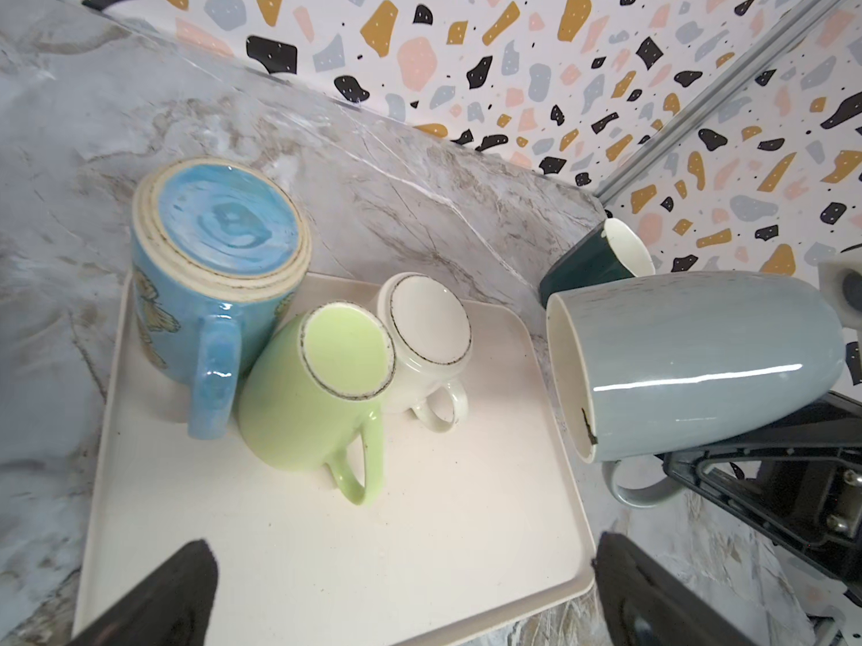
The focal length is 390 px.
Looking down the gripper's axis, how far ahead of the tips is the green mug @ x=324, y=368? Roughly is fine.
Roughly 11 cm ahead of the tips.
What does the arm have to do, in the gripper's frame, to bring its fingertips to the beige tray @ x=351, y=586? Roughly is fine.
Shift 4 cm to the left, 16 cm down and 10 cm forward.
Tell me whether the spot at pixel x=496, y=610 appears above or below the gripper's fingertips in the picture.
In the picture, the spot at pixel x=496, y=610 is below the gripper's fingertips.
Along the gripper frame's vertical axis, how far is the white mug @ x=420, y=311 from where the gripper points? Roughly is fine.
The up/down move of the end effector in its own frame that lines it up with the white mug @ x=420, y=311 is 2 cm down.
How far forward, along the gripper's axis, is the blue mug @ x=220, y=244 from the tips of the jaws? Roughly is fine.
It's 12 cm.
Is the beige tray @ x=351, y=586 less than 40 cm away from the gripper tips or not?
Yes
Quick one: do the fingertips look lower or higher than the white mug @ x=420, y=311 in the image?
The fingertips are lower in the image.
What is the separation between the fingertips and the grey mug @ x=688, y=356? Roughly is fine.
It measures 13 cm.
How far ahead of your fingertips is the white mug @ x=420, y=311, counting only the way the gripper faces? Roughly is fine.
About 19 cm along the axis.
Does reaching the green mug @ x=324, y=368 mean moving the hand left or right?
It's left for the green mug @ x=324, y=368.
